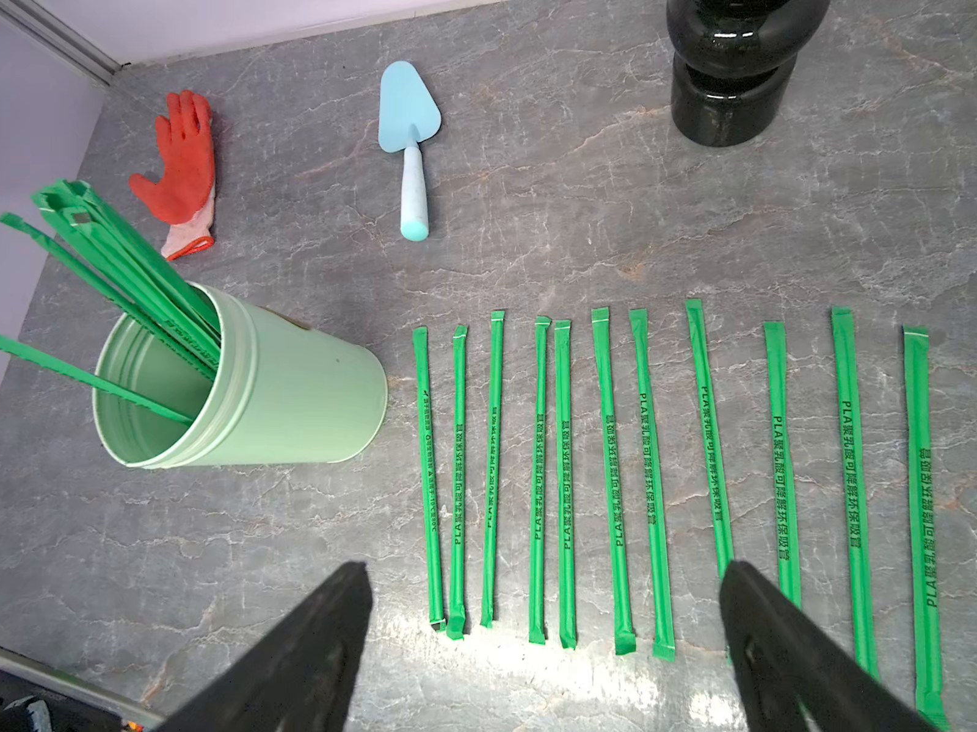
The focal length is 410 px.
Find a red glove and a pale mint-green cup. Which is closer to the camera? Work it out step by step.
Red glove: pixel (177, 196), depth ~ 50.3 cm
Pale mint-green cup: pixel (295, 398), depth ~ 29.4 cm
Comparison: 29.4 < 50.3
Closer: pale mint-green cup
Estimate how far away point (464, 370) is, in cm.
36.7
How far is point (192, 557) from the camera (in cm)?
39.5
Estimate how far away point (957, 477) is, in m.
0.266
